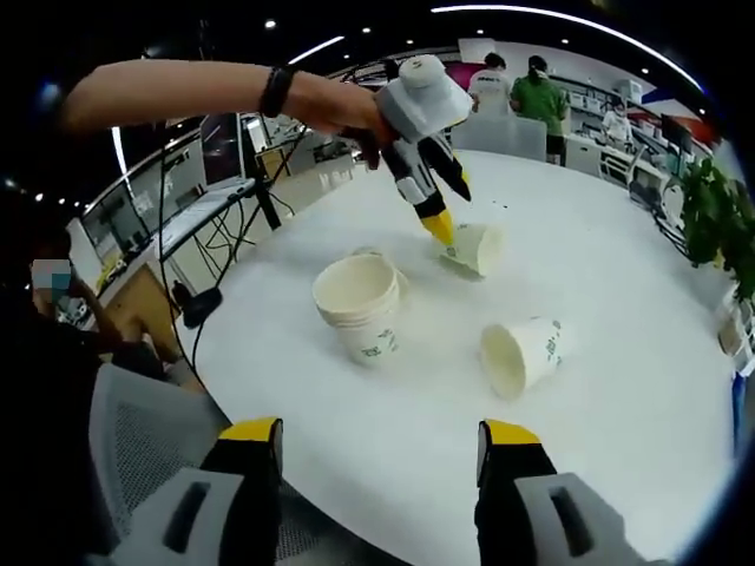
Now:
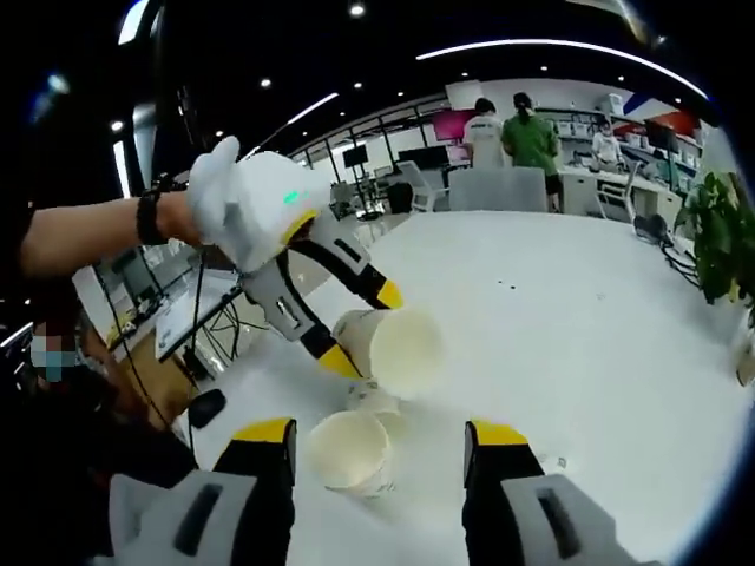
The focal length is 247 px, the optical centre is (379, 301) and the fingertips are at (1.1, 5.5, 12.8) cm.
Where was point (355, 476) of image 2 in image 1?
[357, 301]
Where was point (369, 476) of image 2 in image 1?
[372, 309]
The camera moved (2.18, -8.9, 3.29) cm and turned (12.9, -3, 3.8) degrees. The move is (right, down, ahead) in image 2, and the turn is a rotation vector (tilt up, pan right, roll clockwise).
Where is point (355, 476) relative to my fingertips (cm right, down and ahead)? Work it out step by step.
Match in image 1: (357, 301)
Lens distortion: too large to triangulate
Depth: about 15.9 cm
Right of the camera: about -1.9 cm
Down from the camera: about 13.9 cm
From the fingertips = (right, down, depth) - fingertips = (-1.9, 13.9, 15.9) - (1.1, 5.5, 12.8) = (-3.0, 8.4, 3.1) cm
Between the fingers? no
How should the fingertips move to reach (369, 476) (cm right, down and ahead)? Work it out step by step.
Match in image 1: (372, 309)
Lens distortion: too large to triangulate
Depth: about 15.6 cm
Right of the camera: about -0.7 cm
Down from the camera: about 13.6 cm
From the fingertips = (right, down, depth) - fingertips = (-0.7, 13.6, 15.6) - (1.1, 5.5, 12.8) = (-1.8, 8.1, 2.8) cm
Between the fingers? no
